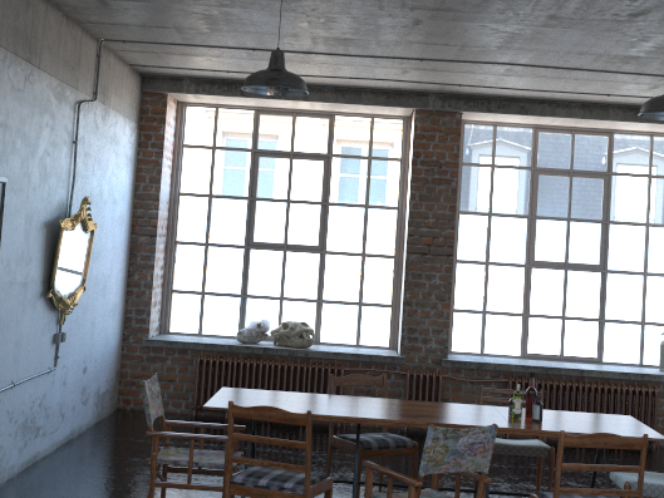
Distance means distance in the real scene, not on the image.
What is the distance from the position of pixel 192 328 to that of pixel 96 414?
6.99ft

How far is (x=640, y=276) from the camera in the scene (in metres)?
13.7

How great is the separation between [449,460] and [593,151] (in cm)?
775

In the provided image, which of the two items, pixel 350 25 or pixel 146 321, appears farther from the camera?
pixel 146 321

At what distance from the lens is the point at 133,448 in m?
10.7

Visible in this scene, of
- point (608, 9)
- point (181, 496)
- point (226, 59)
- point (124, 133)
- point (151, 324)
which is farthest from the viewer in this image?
point (151, 324)

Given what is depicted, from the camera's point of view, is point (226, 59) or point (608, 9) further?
point (226, 59)

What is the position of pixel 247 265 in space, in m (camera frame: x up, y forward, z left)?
(-0.20, 13.77, 1.04)

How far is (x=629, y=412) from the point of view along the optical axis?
499 inches

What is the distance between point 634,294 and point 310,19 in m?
6.43

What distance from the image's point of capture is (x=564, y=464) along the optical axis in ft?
22.7

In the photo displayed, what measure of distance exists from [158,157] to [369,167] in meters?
2.59

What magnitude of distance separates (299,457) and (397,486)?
2576 millimetres

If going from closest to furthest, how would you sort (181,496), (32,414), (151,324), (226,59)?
(181,496)
(32,414)
(226,59)
(151,324)

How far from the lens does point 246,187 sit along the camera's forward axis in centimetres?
1378

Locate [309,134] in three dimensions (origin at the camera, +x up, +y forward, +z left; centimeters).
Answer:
(142, 1377, 28)

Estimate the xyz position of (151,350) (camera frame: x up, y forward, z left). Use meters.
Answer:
(-1.17, 13.02, 2.09)

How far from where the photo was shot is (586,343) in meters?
13.7

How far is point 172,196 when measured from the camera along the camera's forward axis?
13.7 metres

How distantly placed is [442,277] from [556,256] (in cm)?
167

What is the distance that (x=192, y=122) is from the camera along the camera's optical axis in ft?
45.3

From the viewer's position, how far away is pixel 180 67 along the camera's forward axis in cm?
1220

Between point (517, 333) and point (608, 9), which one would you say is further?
point (517, 333)
